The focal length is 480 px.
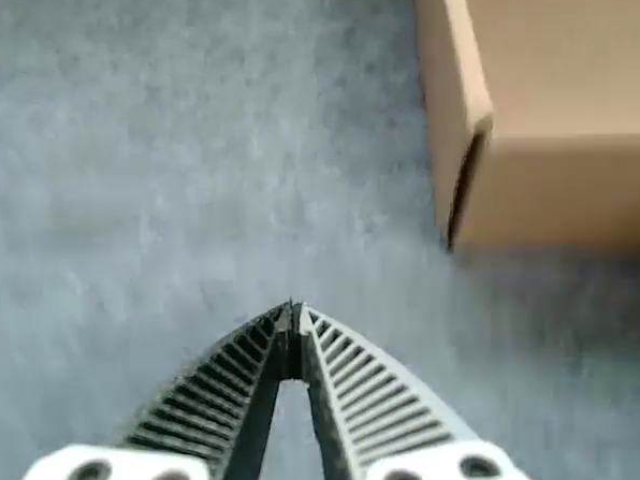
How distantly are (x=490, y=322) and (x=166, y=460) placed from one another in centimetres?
11.9

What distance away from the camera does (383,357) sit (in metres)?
0.10

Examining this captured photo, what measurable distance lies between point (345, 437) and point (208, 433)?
2.4 cm

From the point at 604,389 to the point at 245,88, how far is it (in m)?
0.18

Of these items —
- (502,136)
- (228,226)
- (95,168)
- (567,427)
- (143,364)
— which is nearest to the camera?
(502,136)

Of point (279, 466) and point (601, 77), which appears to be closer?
point (279, 466)

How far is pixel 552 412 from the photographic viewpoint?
0.15 meters

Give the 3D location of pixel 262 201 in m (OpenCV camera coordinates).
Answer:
(-0.023, -0.016, 0.195)

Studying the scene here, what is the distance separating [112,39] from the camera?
0.25m

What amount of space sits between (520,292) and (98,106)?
0.20 meters

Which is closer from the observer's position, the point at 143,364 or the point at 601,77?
the point at 143,364

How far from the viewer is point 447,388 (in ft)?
0.50

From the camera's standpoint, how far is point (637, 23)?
0.22 metres

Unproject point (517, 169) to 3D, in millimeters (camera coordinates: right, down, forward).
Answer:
(53, -19, 130)

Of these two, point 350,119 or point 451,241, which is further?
point 350,119

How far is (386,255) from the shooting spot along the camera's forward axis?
178 mm

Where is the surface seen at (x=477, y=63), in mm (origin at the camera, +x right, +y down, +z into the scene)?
(41, -46, 129)

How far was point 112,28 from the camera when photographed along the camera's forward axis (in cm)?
25.8

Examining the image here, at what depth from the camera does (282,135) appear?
0.21m

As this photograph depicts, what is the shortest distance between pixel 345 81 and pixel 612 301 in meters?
0.14

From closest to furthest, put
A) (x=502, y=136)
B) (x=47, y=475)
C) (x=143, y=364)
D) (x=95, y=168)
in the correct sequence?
(x=47, y=475), (x=502, y=136), (x=143, y=364), (x=95, y=168)

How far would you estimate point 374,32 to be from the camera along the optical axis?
23.5 cm
